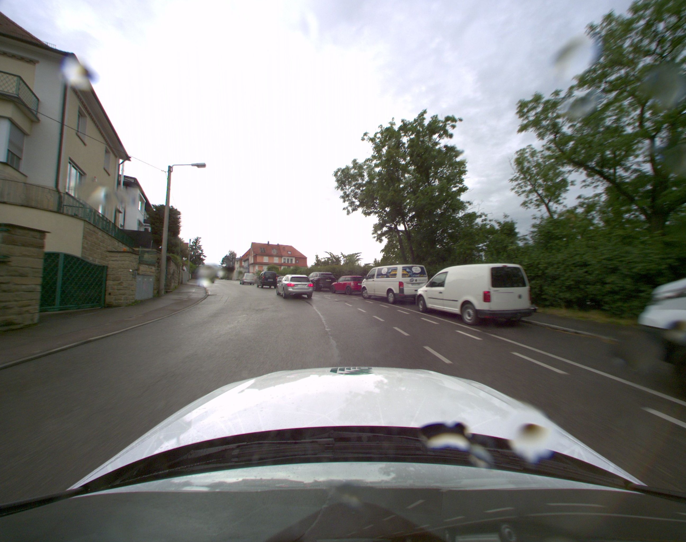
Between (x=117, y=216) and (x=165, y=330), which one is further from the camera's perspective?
(x=117, y=216)

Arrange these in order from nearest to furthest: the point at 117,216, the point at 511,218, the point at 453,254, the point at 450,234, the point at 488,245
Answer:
the point at 511,218 < the point at 488,245 < the point at 453,254 < the point at 450,234 < the point at 117,216

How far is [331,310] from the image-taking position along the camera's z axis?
35.7 ft

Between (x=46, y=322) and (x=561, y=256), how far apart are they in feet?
56.1

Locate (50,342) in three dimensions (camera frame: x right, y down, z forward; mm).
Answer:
(-6971, 1683, 6018)

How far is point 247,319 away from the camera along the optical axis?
9.13m

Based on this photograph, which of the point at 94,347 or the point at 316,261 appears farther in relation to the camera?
the point at 316,261

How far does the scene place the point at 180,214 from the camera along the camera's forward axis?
82.1ft

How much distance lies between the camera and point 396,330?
696 cm

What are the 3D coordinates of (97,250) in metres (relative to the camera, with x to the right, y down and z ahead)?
(-14.41, -1.08, 14.77)

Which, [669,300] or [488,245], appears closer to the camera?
[669,300]

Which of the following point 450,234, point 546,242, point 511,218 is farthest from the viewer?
point 450,234

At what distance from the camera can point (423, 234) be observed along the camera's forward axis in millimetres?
17747

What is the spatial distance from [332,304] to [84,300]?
33.5 ft

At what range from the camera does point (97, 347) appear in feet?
19.2

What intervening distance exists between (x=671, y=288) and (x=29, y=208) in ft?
63.6

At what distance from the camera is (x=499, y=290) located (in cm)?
710

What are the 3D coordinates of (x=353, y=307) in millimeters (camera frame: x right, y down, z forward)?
(289, 1750, 11931)

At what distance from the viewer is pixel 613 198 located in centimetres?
1571

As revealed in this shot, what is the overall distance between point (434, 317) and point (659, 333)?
19.9 feet

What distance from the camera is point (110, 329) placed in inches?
290

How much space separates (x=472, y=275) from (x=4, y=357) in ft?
35.4

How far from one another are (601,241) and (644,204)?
10.4 m
